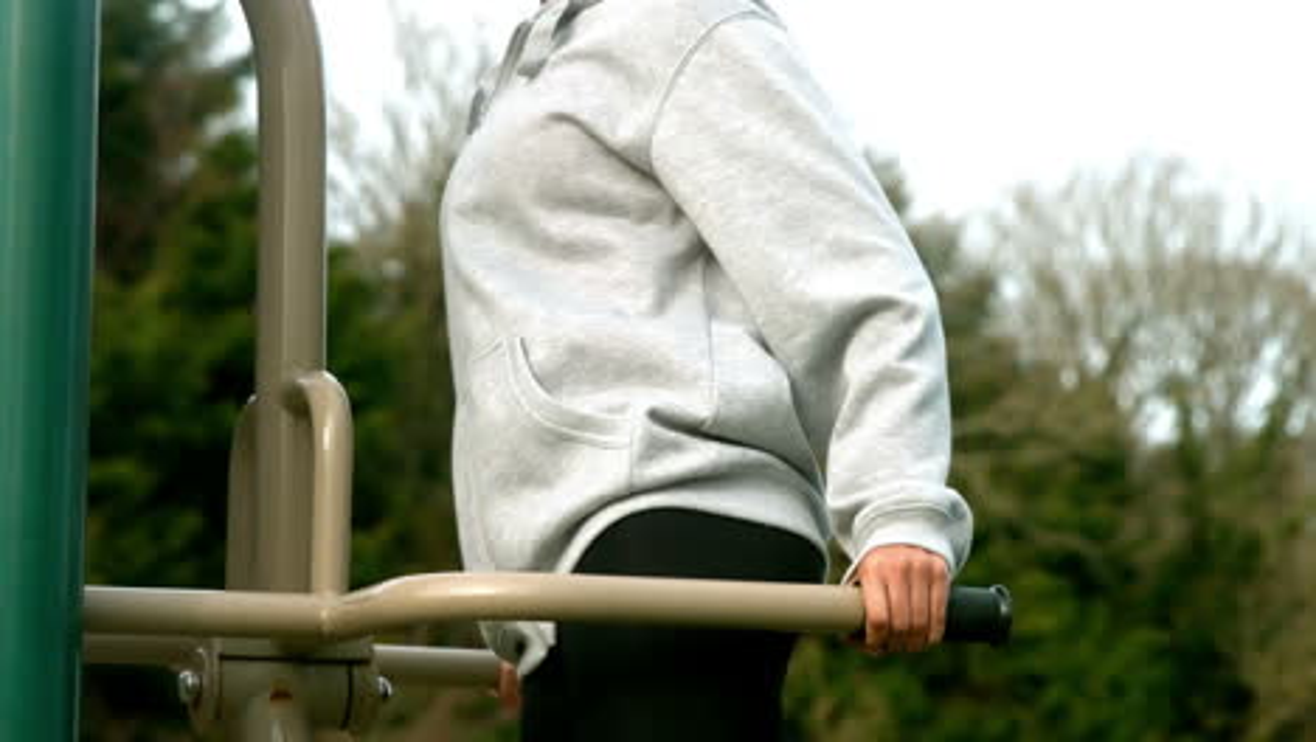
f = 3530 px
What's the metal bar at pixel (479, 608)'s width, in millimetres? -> approximately 40 millimetres
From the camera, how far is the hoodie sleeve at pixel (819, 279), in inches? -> approximately 134.7 inches
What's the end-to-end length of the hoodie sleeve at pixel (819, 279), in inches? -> approximately 22.8 inches
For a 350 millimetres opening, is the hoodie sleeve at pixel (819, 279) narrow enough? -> yes
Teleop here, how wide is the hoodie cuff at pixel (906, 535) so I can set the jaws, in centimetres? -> approximately 8.6 centimetres
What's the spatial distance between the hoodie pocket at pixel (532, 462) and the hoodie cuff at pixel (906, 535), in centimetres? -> approximately 37.8 centimetres
